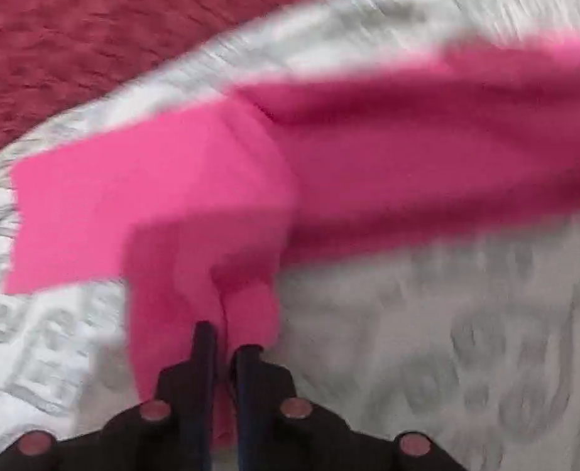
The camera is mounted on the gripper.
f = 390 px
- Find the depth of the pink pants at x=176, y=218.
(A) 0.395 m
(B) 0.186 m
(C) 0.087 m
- B
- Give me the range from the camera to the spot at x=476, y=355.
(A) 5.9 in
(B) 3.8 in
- A
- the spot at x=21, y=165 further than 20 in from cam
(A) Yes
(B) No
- B
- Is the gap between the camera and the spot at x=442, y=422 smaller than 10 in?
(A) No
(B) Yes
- B
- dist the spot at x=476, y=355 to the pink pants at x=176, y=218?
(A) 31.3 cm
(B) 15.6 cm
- B
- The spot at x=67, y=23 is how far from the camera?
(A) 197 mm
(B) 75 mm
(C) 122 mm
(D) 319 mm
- A
